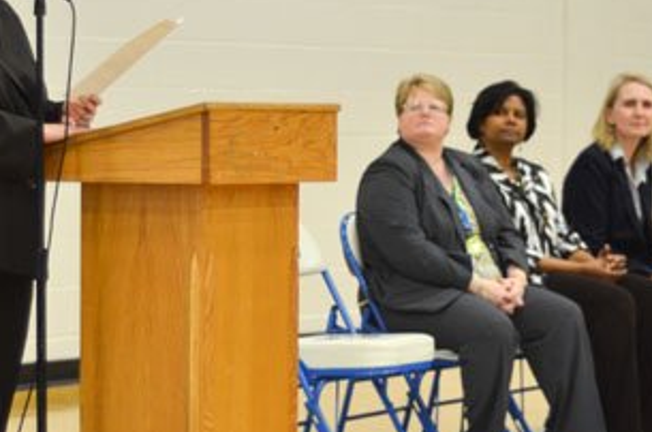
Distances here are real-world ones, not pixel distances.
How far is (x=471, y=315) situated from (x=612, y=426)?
0.71 meters

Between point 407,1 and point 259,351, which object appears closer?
point 259,351

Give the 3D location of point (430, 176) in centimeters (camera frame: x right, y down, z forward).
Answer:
(30, -11, 954)

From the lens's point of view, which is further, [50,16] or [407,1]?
[407,1]

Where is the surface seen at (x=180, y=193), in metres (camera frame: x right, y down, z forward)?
(-0.28, -0.04, 6.36)

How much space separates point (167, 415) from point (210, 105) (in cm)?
63

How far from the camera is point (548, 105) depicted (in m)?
16.7

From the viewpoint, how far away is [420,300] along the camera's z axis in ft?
30.9

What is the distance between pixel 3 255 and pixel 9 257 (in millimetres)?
21

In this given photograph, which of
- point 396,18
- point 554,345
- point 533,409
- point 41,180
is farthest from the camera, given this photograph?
point 396,18

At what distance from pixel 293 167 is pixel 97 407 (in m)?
0.61

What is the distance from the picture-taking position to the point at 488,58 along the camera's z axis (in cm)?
1604

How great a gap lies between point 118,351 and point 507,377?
287 cm

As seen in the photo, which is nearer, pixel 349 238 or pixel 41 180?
pixel 41 180

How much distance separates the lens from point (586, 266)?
10018 millimetres

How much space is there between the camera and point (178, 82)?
532 inches

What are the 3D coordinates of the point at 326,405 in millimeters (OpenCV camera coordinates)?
(0, 699, 12189)

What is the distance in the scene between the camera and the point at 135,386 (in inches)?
254

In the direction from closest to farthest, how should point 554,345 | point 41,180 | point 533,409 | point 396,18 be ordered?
point 41,180 < point 554,345 < point 533,409 < point 396,18

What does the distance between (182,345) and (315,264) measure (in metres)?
3.65

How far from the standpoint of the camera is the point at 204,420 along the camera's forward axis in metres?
6.31

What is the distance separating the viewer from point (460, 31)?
15.7 m

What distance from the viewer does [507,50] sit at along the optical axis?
53.2 ft
